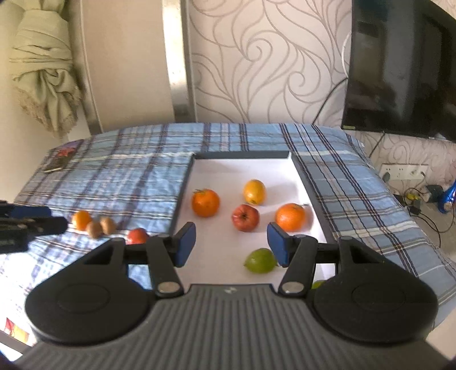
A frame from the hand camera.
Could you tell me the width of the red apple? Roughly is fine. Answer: about 33 millimetres
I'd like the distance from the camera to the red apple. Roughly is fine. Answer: about 238 millimetres
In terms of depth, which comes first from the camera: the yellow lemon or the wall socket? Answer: the yellow lemon
